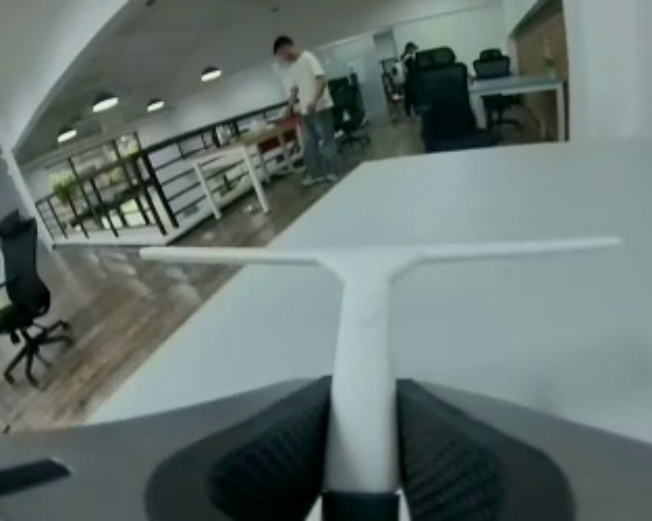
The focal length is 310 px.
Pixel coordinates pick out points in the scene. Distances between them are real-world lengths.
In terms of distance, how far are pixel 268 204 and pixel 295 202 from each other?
356 millimetres

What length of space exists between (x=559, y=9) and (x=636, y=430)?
292.3 centimetres

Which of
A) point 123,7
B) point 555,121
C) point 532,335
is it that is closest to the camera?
point 532,335

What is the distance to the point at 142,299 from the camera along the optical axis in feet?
7.606

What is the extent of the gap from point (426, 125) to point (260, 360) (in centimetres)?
225.7

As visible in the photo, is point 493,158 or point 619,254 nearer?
point 619,254

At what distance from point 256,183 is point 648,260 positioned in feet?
10.291

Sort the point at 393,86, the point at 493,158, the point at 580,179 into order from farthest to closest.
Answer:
the point at 393,86, the point at 493,158, the point at 580,179

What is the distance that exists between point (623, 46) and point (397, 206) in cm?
126.4

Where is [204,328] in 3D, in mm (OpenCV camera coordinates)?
(-160, 91, 408)

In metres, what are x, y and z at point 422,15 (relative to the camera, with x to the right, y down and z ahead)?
(1.616, -4.373, 4.440)

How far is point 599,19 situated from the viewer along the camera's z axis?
0.736 m

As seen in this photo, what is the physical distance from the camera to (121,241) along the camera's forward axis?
3.715 meters

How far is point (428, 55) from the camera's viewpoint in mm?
2133

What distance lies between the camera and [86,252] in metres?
4.183

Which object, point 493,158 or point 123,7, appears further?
point 123,7

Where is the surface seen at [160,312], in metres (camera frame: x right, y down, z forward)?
(-1.134, 0.365, 2.081)

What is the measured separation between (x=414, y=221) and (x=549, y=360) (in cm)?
31.7

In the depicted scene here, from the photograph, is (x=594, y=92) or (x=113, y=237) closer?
(x=594, y=92)

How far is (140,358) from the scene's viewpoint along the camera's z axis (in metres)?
1.704

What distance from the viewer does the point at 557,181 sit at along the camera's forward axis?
0.455 metres

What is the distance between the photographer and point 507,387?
207mm

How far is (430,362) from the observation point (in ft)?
0.837
